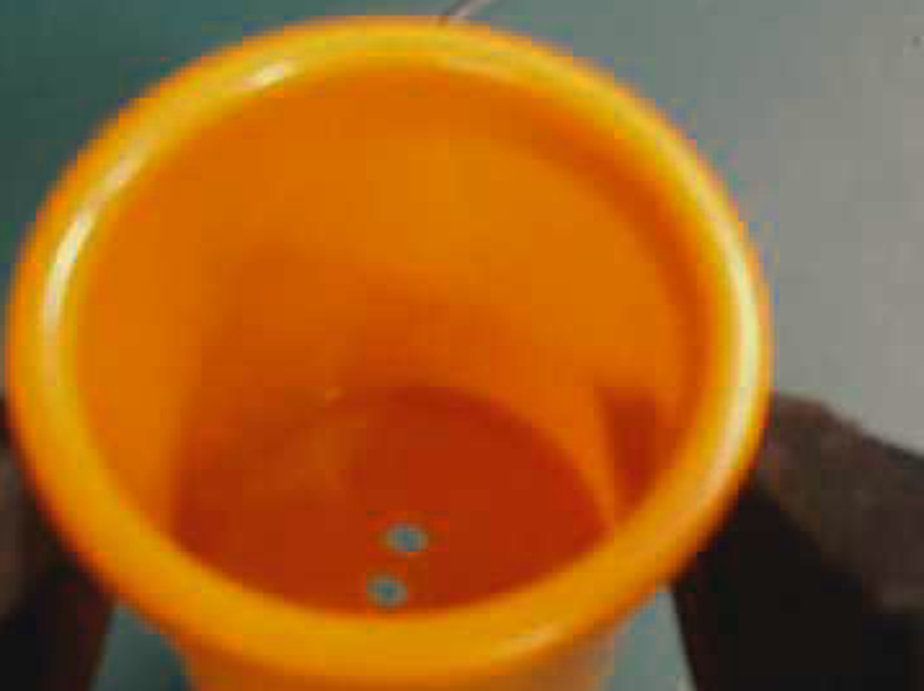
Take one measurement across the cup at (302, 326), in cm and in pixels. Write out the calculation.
True size: about 5.4 cm
Endpoints: (73, 165), (664, 581)
Apparent size = sqrt((664 - 73)^2 + (581 - 165)^2) = 723 px
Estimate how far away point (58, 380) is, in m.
0.117
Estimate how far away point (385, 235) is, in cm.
14.9
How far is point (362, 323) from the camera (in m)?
0.157
